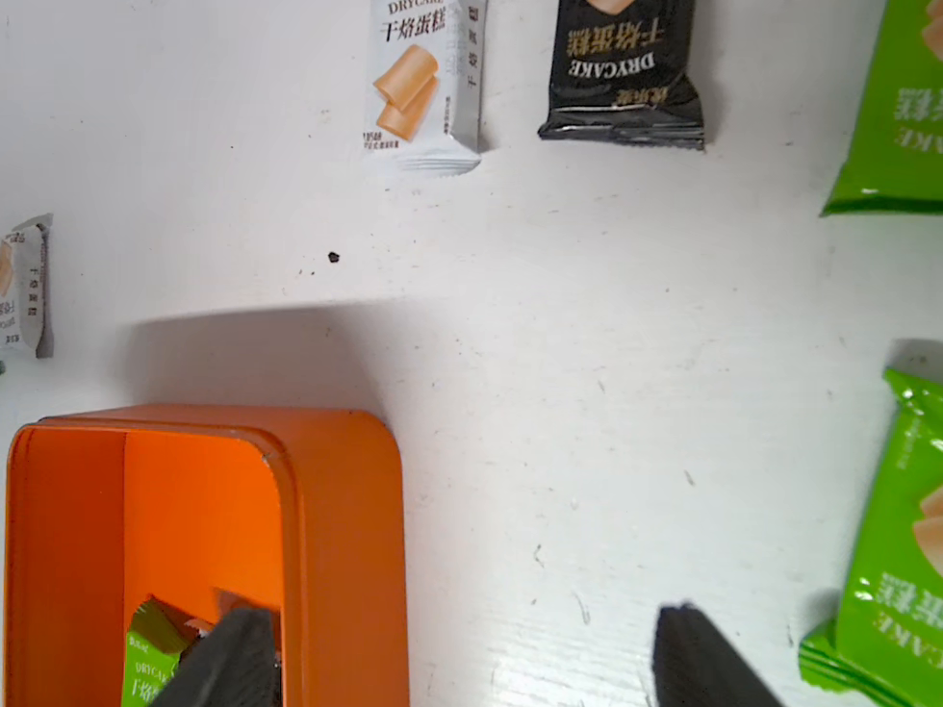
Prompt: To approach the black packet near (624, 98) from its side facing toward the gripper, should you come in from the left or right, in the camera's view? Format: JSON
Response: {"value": "left"}

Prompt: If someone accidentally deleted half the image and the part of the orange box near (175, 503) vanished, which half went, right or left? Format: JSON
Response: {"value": "left"}

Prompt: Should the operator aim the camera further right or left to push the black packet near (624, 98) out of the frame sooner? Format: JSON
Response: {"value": "left"}

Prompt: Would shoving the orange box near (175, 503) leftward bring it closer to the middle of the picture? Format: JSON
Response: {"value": "no"}

